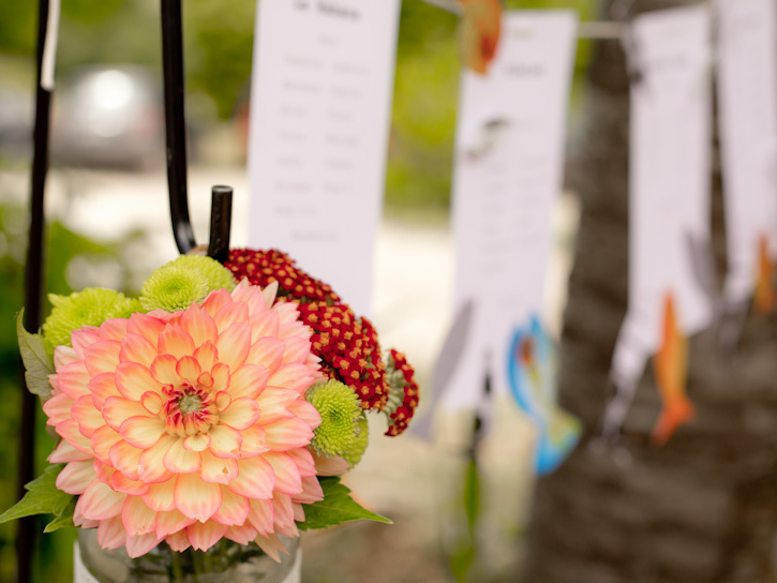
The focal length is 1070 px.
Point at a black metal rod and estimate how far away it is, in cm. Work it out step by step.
Location: (220, 223)
Edges: (218, 262), (223, 185)
Size in the image = √((223 - 218)² + (262 - 185)²) = 77 px
True size ≈ 3.4 cm
Depth = focal length · true size / size in the image = 1070 · 3.4 / 77 = 47.2 cm
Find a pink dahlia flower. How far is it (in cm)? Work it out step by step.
Location: (190, 423)
Edges: (57, 481), (318, 370)
Size in the image = √((318 - 57)² + (481 - 370)²) = 284 px
True size ≈ 11.0 cm
Depth = focal length · true size / size in the image = 1070 · 11.0 / 284 = 41.4 cm
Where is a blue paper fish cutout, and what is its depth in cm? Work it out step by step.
Location: (540, 394)
Edges: (524, 326), (557, 466)
Size in the image = √((557 - 524)² + (466 - 326)²) = 144 px
True size ≈ 9.8 cm
Depth = focal length · true size / size in the image = 1070 · 9.8 / 144 = 72.8 cm
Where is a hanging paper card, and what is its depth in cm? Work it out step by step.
Location: (666, 205)
Edges: (656, 436), (682, 9)
Size in the image = √((682 - 656)² + (436 - 9)²) = 428 px
True size ≈ 32.0 cm
Depth = focal length · true size / size in the image = 1070 · 32.0 / 428 = 80.0 cm
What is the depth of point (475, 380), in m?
0.70
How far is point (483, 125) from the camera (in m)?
0.67
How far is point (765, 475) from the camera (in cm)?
104.9
